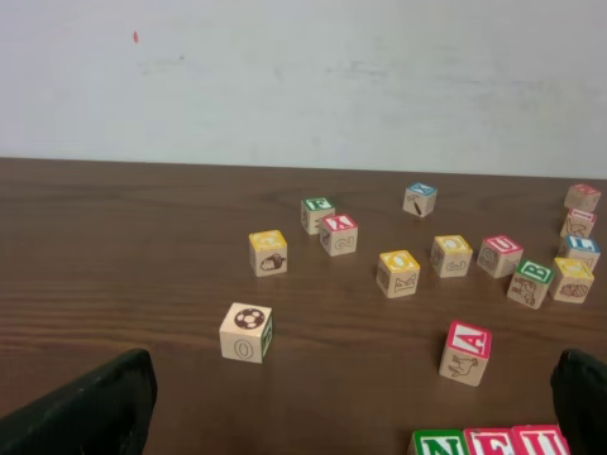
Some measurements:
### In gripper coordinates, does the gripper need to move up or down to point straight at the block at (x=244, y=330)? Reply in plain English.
In the end effector's frame, pointing straight at the block at (x=244, y=330) requires the gripper to move down.

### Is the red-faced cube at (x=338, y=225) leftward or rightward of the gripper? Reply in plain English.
For alignment with the red-faced cube at (x=338, y=225), the direction of travel is left.

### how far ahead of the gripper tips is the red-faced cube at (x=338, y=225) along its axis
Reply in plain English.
Depth-wise, along the approach, the red-faced cube at (x=338, y=225) lies in front of the fingers by 309 millimeters.

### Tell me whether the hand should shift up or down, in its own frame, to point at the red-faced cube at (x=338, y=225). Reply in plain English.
To aim directly at the red-faced cube at (x=338, y=225), the end effector must shift, in its own frame, down.

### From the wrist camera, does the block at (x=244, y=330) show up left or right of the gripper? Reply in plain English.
Aligning the TCP with the block at (x=244, y=330) requires a shift to the left.

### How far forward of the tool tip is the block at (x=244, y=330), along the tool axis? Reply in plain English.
Ignoring sideways offset, the block at (x=244, y=330) is ahead of the fingertips along the gripper's pointing direction by 155 millimeters.

